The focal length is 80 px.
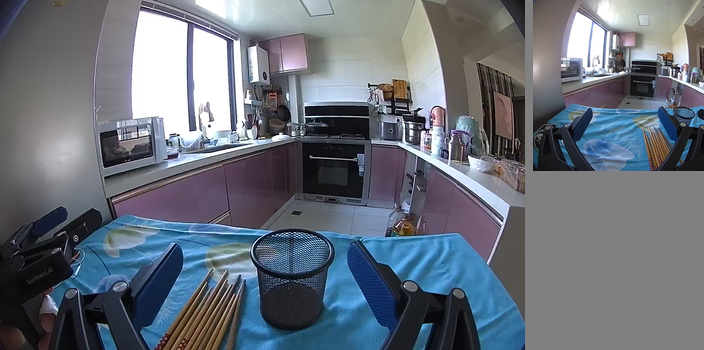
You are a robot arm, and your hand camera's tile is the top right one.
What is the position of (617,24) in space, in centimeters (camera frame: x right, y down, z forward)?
(-6.4, -187.9, 197.3)

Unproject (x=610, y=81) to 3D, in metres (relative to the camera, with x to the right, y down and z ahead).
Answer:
(-0.133, -0.069, 1.355)

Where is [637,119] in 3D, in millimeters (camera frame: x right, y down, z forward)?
(87, 160, 344)

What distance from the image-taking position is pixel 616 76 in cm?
161.3

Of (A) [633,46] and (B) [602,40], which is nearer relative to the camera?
(B) [602,40]

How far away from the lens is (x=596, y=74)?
5.797ft

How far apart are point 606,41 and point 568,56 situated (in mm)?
1548

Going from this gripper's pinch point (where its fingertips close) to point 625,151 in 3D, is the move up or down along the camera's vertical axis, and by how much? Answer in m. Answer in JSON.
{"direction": "down", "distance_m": 0.163}

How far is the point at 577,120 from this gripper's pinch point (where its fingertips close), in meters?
0.078

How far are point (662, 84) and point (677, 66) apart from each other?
72.8 cm

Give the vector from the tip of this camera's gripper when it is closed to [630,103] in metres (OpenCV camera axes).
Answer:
(0.319, 0.481, 2.088)

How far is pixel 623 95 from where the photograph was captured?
230.3cm

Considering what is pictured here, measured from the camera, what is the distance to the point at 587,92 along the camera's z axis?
0.805 meters

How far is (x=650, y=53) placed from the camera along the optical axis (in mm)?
2647

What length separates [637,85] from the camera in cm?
247.8

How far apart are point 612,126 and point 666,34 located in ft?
10.637

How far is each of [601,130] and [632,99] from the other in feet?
7.684

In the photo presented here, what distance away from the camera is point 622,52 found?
2.936 metres

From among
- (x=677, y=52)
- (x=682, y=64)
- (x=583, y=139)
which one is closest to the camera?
(x=583, y=139)

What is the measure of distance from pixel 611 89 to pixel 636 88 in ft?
4.215

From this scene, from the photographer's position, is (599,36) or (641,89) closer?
(599,36)

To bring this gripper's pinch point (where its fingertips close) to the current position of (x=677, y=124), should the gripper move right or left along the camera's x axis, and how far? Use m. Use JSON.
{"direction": "right", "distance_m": 0.051}

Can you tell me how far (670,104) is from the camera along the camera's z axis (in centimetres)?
149.1

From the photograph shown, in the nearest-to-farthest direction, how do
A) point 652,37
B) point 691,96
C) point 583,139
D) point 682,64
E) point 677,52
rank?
point 583,139
point 691,96
point 682,64
point 677,52
point 652,37

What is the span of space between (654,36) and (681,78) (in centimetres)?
196.7

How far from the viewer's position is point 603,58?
2437 millimetres
